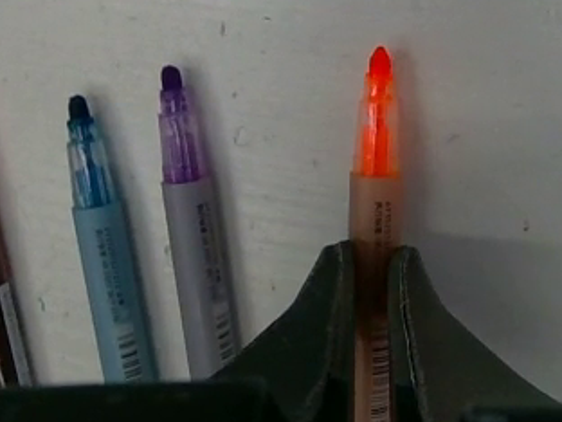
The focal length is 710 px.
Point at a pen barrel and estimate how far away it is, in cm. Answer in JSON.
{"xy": [197, 244], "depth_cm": 15.8}
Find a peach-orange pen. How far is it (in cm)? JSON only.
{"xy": [373, 190], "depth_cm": 14.5}
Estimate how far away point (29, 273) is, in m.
0.178
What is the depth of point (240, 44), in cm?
15.7
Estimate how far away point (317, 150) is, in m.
0.158
